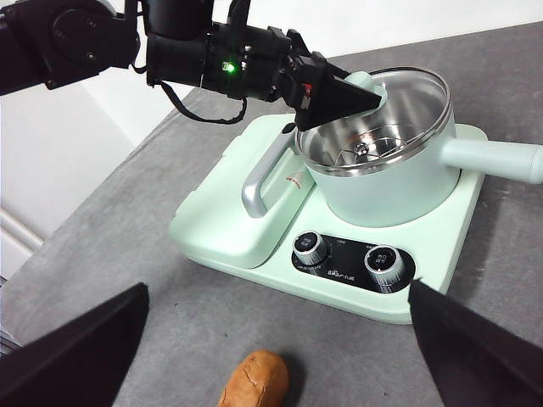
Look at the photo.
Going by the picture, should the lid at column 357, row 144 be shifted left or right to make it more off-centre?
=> right
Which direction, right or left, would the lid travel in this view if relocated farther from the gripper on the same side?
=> right
